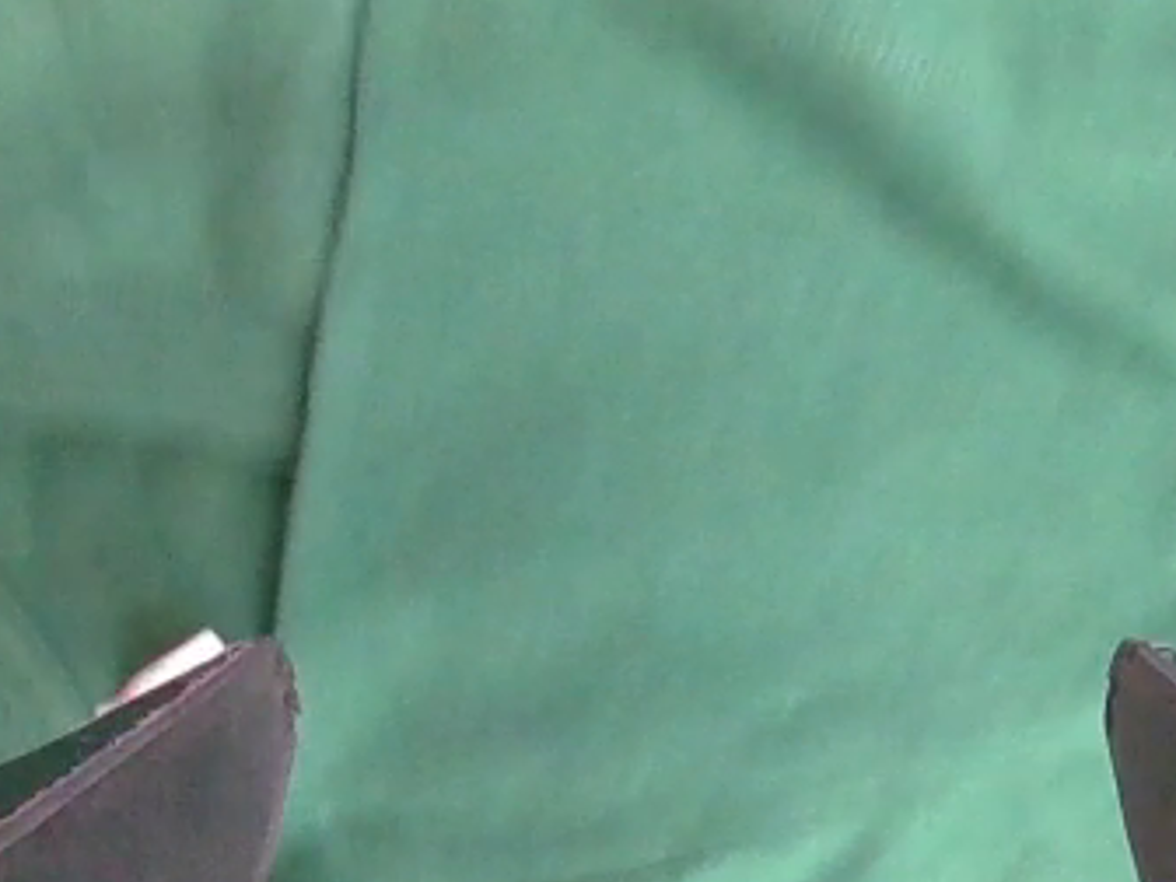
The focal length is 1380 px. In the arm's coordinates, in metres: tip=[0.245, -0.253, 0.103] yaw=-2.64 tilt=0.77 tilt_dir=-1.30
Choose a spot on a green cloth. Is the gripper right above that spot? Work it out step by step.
Green cloth: pixel (810, 183)
Spot straight below the gripper: (585, 555)
Gap right in the image ≈ 0.038 m
Gap up in the image ≈ 0.061 m
Image right, in the arm's axes = (cos(yaw), sin(yaw)) = (cos(-2.64), sin(-2.64)) = (-0.877, -0.481)
Image up, in the arm's axes = (-sin(yaw), cos(yaw)) = (0.481, -0.877)
Move = gap right × image right + gap up × image up = 0.038 × (-0.877, -0.481) + 0.061 × (0.481, -0.877) = (-0.004, -0.072) m
Target = tip + move = (0.245, -0.253) + (-0.004, -0.072) = (0.241, -0.325) m
Distance to move = √((-0.004)² + (-0.072)²) = 0.072 m
Lined up (within 0.02 m)? 0.072 ≥ 0.02, so no
